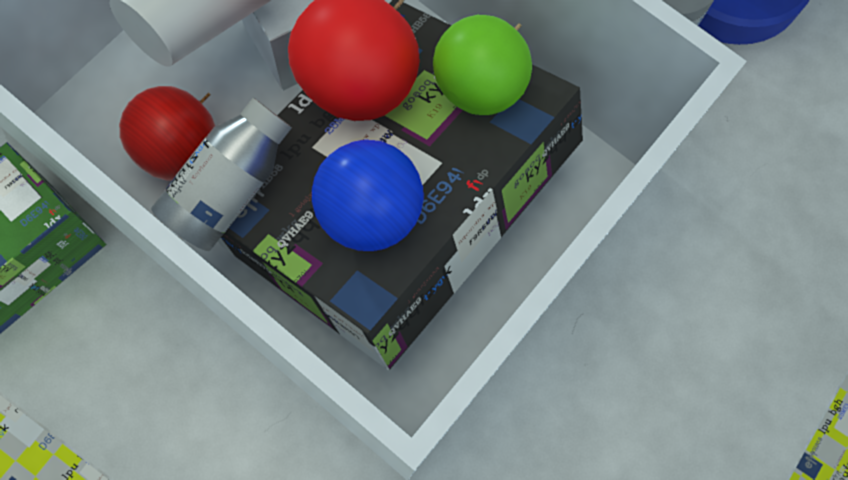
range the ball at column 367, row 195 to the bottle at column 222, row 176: 0.100m.
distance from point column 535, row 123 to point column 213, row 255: 0.251m.
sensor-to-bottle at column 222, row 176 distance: 0.528m.
